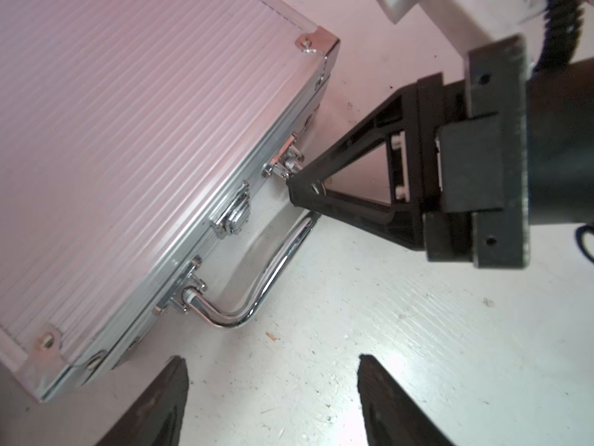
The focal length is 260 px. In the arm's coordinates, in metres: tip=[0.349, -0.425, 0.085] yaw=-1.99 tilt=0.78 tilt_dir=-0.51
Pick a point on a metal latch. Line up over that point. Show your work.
Metal latch: pixel (230, 222)
Where the gripper would land: (258, 349)
Error right in the image ≈ -0.018 m
Error up in the image ≈ 0.064 m
Image right, in the arm's axes = (cos(yaw), sin(yaw)) = (cos(-1.99), sin(-1.99)) = (-0.407, -0.913)
Image up, in the arm's axes = (-sin(yaw), cos(yaw)) = (0.913, -0.407)
Move = error right × image right + error up × image up = -0.018 × (-0.407, -0.913) + 0.064 × (0.913, -0.407) = (0.066, -0.010) m
Target = tip + move = (0.349, -0.425) + (0.066, -0.010) = (0.415, -0.435) m
Length of the move = √(0.066² + (-0.010)²) = 0.067 m
Already lined up (within 0.02 m)? 0.067 ≥ 0.02, so no
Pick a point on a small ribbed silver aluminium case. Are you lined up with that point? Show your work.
Small ribbed silver aluminium case: pixel (92, 121)
Where the gripper would land: (258, 349)
Error right in the image ≈ -0.084 m
Error up in the image ≈ 0.102 m
Image right, in the arm's axes = (cos(yaw), sin(yaw)) = (cos(-1.99), sin(-1.99)) = (-0.407, -0.913)
Image up, in the arm's axes = (-sin(yaw), cos(yaw)) = (0.913, -0.407)
Move = error right × image right + error up × image up = -0.084 × (-0.407, -0.913) + 0.102 × (0.913, -0.407) = (0.127, 0.035) m
Target = tip + move = (0.349, -0.425) + (0.127, 0.035) = (0.476, -0.390) m
Length of the move = √(0.127² + 0.035²) = 0.132 m
Lined up (within 0.02 m)? 0.132 ≥ 0.02, so no
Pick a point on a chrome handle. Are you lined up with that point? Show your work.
Chrome handle: pixel (227, 320)
Where the gripper would land: (258, 349)
Error right in the image ≈ -0.018 m
Error up in the image ≈ 0.017 m
Image right, in the arm's axes = (cos(yaw), sin(yaw)) = (cos(-1.99), sin(-1.99)) = (-0.407, -0.913)
Image up, in the arm's axes = (-sin(yaw), cos(yaw)) = (0.913, -0.407)
Move = error right × image right + error up × image up = -0.018 × (-0.407, -0.913) + 0.017 × (0.913, -0.407) = (0.023, 0.010) m
Target = tip + move = (0.349, -0.425) + (0.023, 0.010) = (0.372, -0.415) m
Length of the move = √(0.023² + 0.010²) = 0.025 m
Lined up (within 0.02 m)? 0.025 ≥ 0.02, so no
